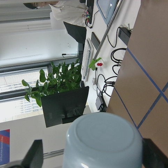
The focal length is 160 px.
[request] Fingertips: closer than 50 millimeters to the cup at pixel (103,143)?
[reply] yes
